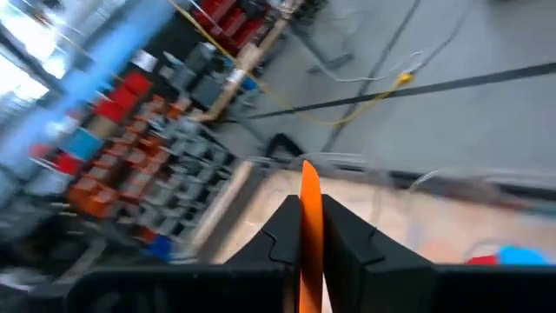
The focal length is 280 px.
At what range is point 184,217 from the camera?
2145mm

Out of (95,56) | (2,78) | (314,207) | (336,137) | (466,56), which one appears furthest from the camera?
(95,56)

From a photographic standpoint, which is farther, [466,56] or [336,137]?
[336,137]

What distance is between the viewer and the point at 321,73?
3.179m

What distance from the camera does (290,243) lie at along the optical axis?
0.219 feet

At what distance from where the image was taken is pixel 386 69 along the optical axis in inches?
88.96

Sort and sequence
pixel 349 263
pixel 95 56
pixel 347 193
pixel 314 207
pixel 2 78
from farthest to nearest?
1. pixel 95 56
2. pixel 2 78
3. pixel 347 193
4. pixel 314 207
5. pixel 349 263

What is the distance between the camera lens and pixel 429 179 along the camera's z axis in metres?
0.349

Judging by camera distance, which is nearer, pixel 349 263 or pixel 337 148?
pixel 349 263

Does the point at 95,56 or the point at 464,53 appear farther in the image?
the point at 95,56

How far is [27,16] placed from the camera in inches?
126.07

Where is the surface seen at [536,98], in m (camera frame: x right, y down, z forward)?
(1.129, -0.260, 1.220)

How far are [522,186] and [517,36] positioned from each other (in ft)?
5.780

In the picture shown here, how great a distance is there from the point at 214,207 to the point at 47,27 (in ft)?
12.982

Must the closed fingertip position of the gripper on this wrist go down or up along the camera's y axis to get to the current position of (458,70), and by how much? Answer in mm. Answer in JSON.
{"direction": "up", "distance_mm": 540}

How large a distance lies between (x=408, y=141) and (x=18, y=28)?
4255mm

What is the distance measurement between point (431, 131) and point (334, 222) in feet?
5.484

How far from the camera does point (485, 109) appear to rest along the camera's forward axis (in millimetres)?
1374

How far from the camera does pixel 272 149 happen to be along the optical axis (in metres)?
0.689

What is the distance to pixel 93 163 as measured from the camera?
1.933m

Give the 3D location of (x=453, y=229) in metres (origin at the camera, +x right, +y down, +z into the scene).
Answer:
(0.195, 0.079, 0.310)

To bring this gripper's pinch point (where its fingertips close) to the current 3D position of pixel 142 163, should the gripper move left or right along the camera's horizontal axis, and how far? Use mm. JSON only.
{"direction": "left", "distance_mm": 1018}

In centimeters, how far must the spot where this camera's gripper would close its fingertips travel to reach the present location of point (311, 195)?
1.5

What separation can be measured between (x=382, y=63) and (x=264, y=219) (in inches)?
87.03

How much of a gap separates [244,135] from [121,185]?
5.331 feet

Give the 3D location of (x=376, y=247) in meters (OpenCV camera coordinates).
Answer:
(0.023, 0.021, 0.065)

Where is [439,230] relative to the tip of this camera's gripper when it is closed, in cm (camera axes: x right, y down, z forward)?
(17.3, 6.5, 21.1)
